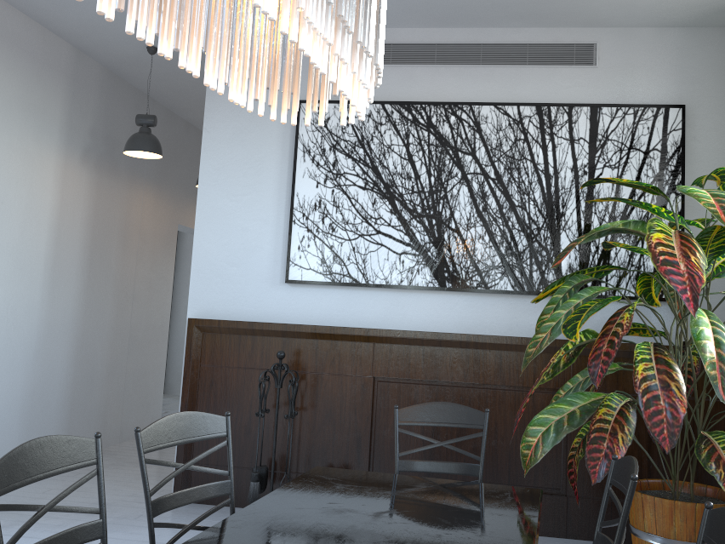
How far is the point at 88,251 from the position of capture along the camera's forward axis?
253 inches

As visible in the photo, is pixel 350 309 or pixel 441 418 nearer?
pixel 441 418

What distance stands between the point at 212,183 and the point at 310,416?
175 centimetres

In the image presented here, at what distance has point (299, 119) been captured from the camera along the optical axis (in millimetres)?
5215

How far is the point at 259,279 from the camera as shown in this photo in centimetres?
522

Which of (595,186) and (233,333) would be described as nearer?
(595,186)

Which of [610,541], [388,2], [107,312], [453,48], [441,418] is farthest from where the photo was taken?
[107,312]

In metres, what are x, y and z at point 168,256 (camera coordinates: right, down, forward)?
(-2.04, -0.16, 7.98)

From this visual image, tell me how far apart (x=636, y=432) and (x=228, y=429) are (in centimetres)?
301

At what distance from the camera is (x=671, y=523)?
356 cm

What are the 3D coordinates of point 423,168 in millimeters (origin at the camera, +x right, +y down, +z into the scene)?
(411, -695, 5045)

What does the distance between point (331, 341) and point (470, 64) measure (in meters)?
2.26

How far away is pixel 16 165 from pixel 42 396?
5.85 feet

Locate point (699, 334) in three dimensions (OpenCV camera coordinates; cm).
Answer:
(144, 26, 319)

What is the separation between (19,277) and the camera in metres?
5.54

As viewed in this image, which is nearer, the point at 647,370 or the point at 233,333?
the point at 647,370

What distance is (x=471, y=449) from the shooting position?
193 inches

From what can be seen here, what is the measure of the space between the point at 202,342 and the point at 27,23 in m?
2.64

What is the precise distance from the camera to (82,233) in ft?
20.7

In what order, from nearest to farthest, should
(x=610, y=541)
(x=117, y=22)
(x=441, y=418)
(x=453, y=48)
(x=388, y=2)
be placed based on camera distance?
1. (x=610, y=541)
2. (x=441, y=418)
3. (x=388, y=2)
4. (x=453, y=48)
5. (x=117, y=22)

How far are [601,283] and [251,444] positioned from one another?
253cm

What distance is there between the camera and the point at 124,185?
697 cm

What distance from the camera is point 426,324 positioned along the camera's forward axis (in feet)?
16.4
